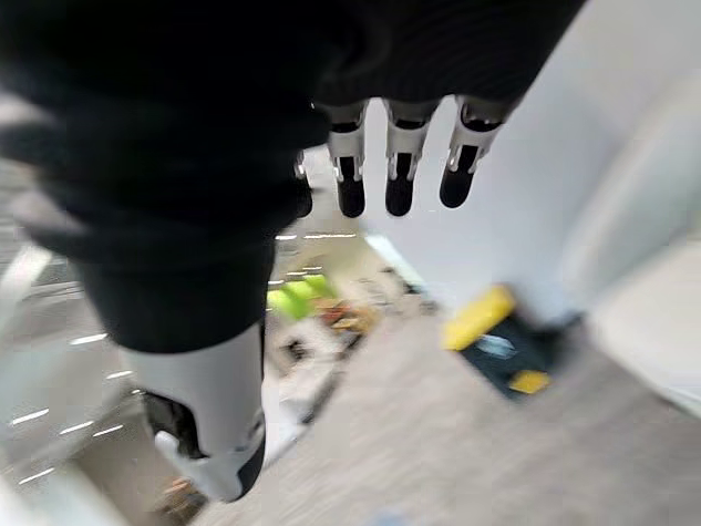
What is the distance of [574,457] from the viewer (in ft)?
3.38

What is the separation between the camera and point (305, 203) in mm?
129

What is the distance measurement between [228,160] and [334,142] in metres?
0.12

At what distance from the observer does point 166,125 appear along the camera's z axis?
94 mm

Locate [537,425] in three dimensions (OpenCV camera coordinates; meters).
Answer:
(0.670, 0.584, 1.252)

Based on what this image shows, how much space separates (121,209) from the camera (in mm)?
94

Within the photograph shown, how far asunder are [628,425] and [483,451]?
51.6cm

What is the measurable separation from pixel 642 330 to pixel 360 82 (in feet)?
2.96

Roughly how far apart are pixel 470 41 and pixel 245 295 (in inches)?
4.73

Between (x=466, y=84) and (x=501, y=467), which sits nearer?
(x=466, y=84)

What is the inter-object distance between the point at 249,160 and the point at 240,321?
75mm

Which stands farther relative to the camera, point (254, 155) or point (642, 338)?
point (642, 338)

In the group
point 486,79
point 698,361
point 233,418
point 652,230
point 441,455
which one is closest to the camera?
point 486,79

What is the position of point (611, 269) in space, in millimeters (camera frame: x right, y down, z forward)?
(667, 18, 922)

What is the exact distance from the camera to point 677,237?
2.876 feet

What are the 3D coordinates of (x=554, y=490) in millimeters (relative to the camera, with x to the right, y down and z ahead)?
(582, 650, 990)

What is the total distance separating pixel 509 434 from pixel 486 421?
0.18 metres

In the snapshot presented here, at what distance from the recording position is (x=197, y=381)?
0.22m

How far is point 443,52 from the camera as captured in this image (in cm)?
11.0

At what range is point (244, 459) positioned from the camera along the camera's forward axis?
0.25 m

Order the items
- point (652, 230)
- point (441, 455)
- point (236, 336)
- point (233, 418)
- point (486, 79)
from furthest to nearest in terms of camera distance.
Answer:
point (441, 455)
point (652, 230)
point (233, 418)
point (236, 336)
point (486, 79)

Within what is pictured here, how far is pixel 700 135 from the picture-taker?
2.726 feet

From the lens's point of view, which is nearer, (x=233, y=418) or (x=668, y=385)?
(x=233, y=418)
